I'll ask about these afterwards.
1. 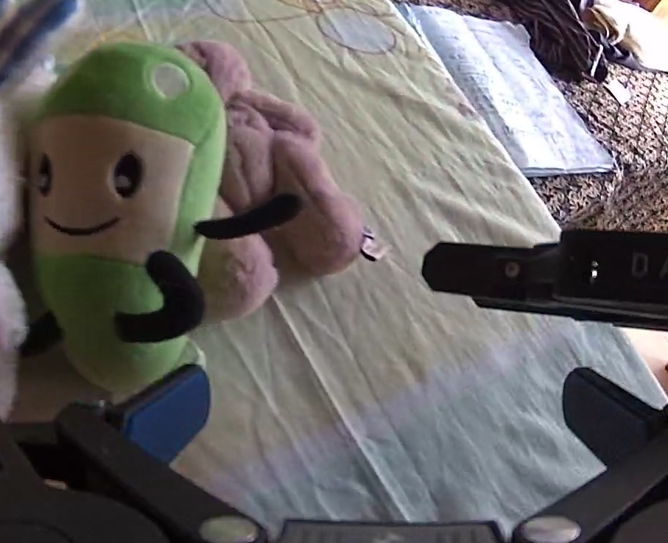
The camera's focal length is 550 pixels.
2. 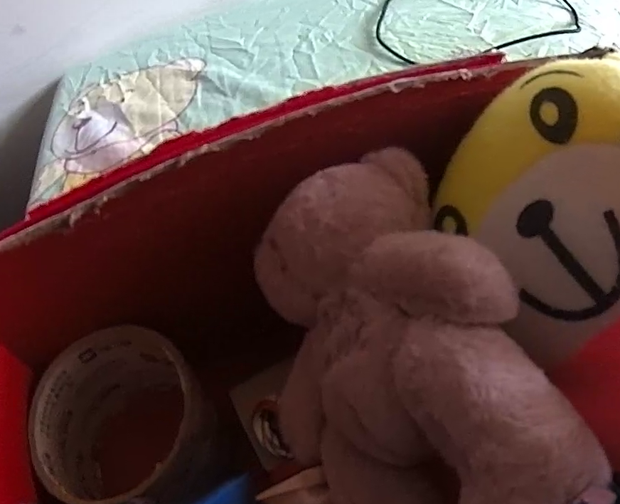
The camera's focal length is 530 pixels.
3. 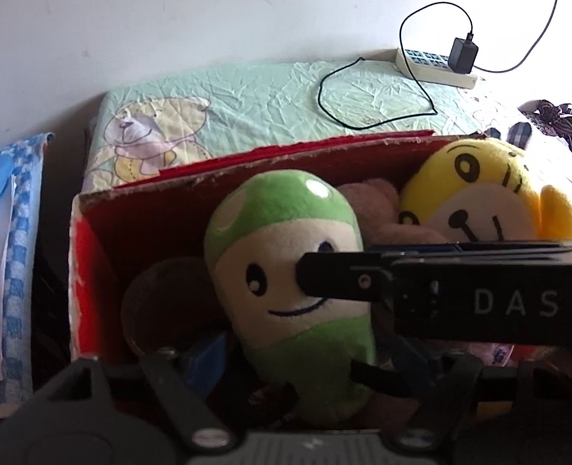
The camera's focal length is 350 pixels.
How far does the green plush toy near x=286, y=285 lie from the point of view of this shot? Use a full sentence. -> The camera sees the green plush toy near x=286, y=285 at a depth of 14.3 centimetres.
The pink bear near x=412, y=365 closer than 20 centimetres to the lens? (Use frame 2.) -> Yep
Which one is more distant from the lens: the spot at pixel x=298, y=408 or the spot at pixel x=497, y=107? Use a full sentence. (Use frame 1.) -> Checking the spot at pixel x=298, y=408 against the spot at pixel x=497, y=107, the farther from the camera turns out to be the spot at pixel x=497, y=107.
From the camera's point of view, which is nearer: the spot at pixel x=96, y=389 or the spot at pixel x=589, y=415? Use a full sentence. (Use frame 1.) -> Of the spot at pixel x=96, y=389 and the spot at pixel x=589, y=415, nearest the camera position is the spot at pixel x=589, y=415.
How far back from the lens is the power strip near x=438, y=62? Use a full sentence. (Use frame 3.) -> The image puts the power strip near x=438, y=62 at a depth of 59.7 centimetres.
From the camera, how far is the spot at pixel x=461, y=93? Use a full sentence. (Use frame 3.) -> The estimated depth of the spot at pixel x=461, y=93 from the camera is 58.2 centimetres.
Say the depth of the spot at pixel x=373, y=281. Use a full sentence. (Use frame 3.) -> The camera sees the spot at pixel x=373, y=281 at a depth of 11.6 centimetres.
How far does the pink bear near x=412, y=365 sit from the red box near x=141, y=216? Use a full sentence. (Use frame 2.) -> Between the red box near x=141, y=216 and the pink bear near x=412, y=365, the distance is 11.1 centimetres.
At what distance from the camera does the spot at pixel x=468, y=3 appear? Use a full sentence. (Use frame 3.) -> The spot at pixel x=468, y=3 lies at roughly 56.2 centimetres from the camera.
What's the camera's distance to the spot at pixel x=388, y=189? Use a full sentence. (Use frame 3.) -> From the lens, the spot at pixel x=388, y=189 is about 22.1 centimetres away.
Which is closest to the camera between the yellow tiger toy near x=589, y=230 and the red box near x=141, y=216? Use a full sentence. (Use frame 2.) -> Between the red box near x=141, y=216 and the yellow tiger toy near x=589, y=230, the nearer to the camera turns out to be the yellow tiger toy.
